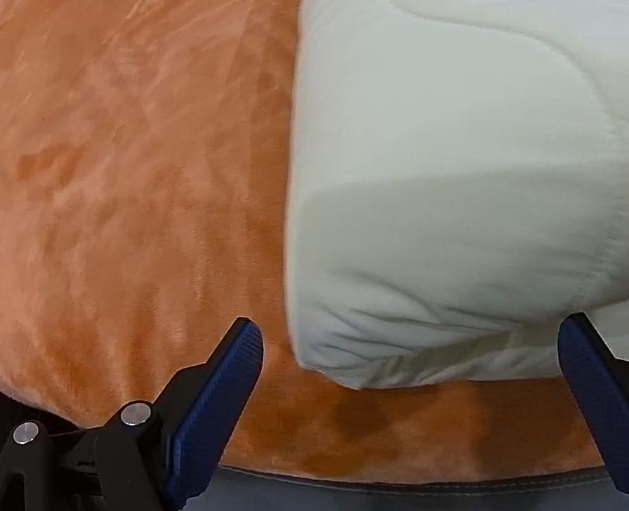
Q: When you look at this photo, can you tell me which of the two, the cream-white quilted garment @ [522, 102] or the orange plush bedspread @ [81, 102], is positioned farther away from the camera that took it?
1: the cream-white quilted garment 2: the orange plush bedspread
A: 2: the orange plush bedspread
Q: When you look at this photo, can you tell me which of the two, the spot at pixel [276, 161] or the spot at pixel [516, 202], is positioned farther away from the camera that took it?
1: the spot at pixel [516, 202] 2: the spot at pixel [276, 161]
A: 2: the spot at pixel [276, 161]
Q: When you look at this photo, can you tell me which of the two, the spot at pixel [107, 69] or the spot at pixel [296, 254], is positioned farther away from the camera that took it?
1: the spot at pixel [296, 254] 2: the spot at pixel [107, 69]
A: 2: the spot at pixel [107, 69]
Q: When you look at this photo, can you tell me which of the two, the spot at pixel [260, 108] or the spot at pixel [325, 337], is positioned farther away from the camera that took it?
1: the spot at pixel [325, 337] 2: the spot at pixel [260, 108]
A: 2: the spot at pixel [260, 108]
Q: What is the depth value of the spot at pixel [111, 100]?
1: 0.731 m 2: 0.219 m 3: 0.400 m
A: 2: 0.219 m
